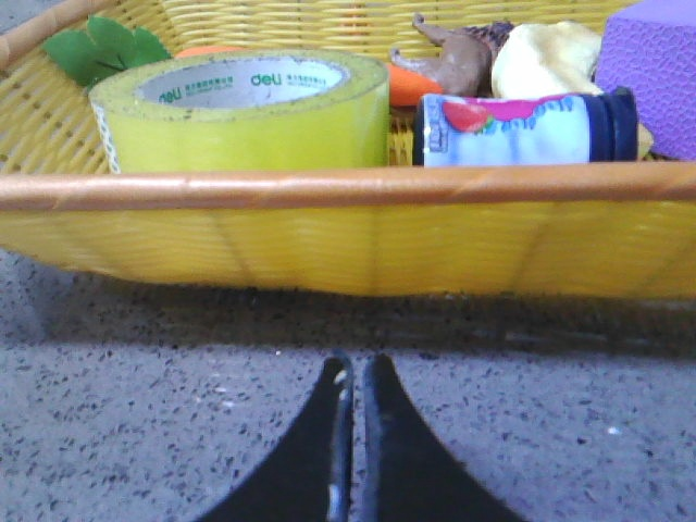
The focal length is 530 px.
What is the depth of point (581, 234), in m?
0.14
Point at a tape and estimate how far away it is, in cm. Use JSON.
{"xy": [245, 114], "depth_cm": 16.8}
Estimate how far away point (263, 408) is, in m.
0.16
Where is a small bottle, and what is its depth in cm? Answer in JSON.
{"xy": [522, 129], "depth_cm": 20.1}
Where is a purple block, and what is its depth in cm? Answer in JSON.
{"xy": [659, 56], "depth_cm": 24.3}
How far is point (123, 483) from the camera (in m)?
0.14
